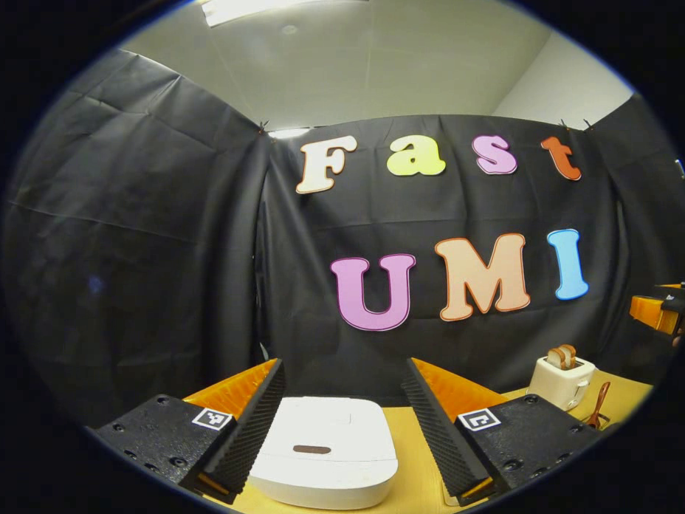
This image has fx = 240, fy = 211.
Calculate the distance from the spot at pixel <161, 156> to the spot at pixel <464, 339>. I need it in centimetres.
120.3 centimetres
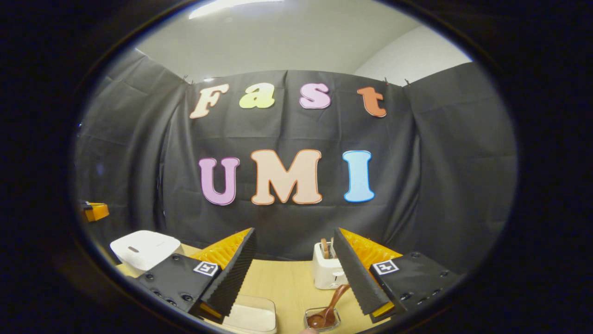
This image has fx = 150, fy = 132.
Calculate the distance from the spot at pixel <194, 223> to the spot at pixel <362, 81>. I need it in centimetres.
160.7 centimetres
